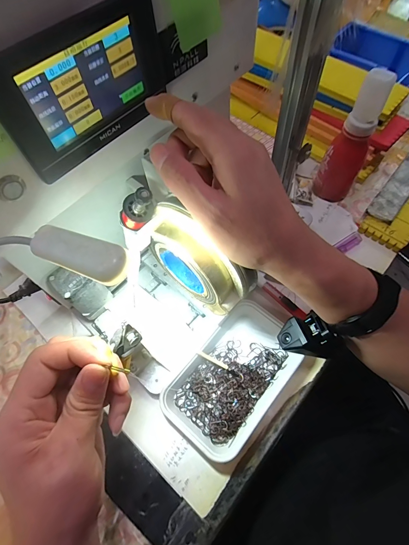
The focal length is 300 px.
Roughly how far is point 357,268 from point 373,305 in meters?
0.036

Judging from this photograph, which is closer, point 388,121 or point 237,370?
point 237,370

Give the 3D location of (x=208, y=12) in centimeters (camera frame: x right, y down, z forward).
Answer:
(0.3, -22.7, 25.9)

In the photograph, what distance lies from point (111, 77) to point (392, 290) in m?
0.299

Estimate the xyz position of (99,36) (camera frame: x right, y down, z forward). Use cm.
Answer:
(-7.3, -16.5, 20.8)

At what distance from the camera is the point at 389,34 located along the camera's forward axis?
0.612 meters

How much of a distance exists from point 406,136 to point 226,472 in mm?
654

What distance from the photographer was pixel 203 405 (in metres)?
0.362

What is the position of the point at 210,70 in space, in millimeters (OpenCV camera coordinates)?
(7, -212, 312)

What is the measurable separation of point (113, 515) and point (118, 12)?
0.466 meters

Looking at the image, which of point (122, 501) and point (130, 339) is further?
point (122, 501)

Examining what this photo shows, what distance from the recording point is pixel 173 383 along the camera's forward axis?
0.362 meters

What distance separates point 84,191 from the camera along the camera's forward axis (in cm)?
27.3

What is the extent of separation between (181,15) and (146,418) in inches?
15.98

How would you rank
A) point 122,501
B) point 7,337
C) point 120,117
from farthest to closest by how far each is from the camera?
point 7,337 → point 122,501 → point 120,117

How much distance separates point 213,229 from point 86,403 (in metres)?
0.149

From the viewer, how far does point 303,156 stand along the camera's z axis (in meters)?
0.356

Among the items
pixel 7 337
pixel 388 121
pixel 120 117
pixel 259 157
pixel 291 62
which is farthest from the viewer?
pixel 388 121

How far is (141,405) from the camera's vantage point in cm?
36.6

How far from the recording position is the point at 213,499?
327 millimetres

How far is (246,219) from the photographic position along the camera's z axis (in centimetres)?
20.6

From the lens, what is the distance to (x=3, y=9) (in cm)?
16.0

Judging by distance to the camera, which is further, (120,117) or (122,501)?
(122,501)
